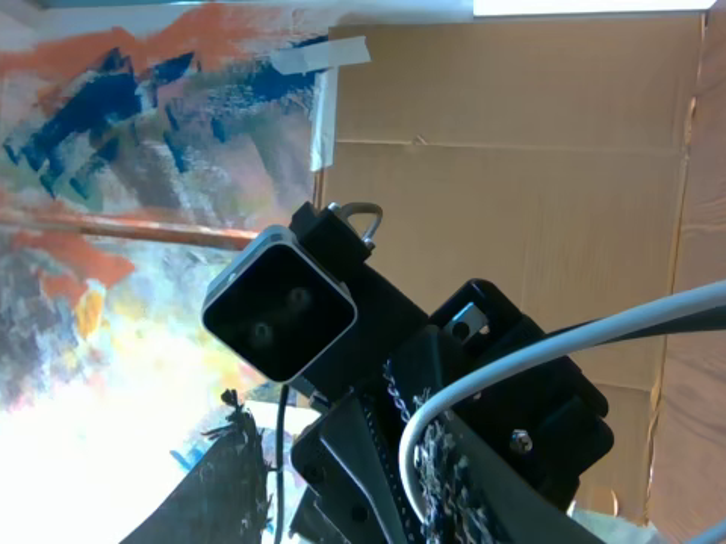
Q1. How much distance separates the camera from point 381,179?
(1) 189 mm (2) 904 mm (3) 414 mm
A1. 2

Q2. How much distance separates the camera from point 629,234?
(1) 335 mm (2) 520 mm (3) 1252 mm (4) 807 mm
A2. 4

Q3. How much distance separates the camera from point 31,97?
(1) 1679 mm (2) 2662 mm (3) 1058 mm (4) 667 mm
A3. 3

Q4. How much distance separates the camera from point 333,304?
(1) 163 mm (2) 90 mm (3) 296 mm
A4. 1

Q5. How much distance separates the camera from point 463,133?
(1) 1439 mm (2) 871 mm
A5. 2

Q6. How much distance separates the camera from point 342,262?
(1) 70 mm (2) 110 mm (3) 270 mm (4) 172 mm
A6. 4

Q7. Report the depth value at point 179,269.
(1) 993 mm (2) 1450 mm
A7. 1

